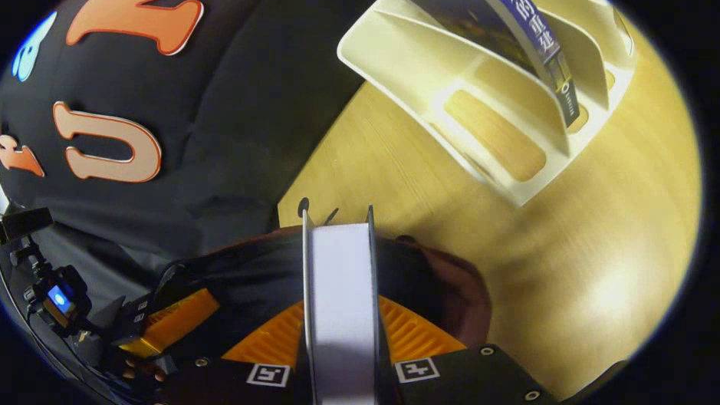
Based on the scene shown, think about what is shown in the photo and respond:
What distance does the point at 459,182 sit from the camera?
30.5 centimetres

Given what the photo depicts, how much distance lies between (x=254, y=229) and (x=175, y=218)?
26.2 cm

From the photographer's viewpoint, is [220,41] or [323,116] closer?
[220,41]

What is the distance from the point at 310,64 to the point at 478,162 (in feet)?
1.124

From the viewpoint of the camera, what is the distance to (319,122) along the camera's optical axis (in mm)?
523

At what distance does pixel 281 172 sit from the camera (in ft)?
2.013

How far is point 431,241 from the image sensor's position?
1.048ft

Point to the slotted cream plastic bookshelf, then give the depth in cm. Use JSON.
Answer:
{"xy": [491, 83], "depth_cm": 27.0}

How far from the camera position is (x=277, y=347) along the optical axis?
8.1 centimetres

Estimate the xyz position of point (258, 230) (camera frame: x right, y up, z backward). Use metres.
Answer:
(-0.319, -0.103, -0.733)

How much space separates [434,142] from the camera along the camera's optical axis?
13.67 inches

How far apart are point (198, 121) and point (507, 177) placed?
1.676 feet

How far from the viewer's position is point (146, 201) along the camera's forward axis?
1.582 feet

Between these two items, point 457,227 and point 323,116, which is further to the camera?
point 323,116

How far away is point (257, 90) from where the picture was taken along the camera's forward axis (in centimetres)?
37.8

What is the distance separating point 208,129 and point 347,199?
32.1 centimetres

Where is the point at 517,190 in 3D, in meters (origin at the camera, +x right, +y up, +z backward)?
(0.182, 0.014, -0.241)

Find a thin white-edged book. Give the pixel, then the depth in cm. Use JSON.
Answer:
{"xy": [343, 312], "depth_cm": 10.1}

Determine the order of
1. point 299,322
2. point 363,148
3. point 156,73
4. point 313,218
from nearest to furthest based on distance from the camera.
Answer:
point 299,322 < point 156,73 < point 363,148 < point 313,218
